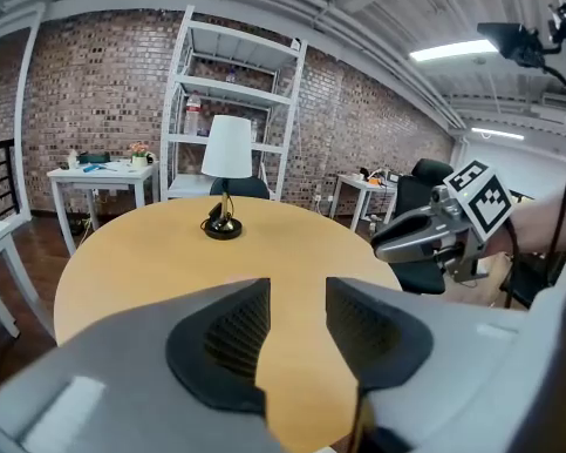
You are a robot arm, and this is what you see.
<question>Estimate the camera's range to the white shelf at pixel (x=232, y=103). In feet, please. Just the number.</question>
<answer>5.4</answer>
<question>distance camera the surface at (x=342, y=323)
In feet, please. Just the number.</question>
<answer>0.4</answer>
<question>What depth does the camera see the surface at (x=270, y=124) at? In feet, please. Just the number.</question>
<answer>6.1</answer>
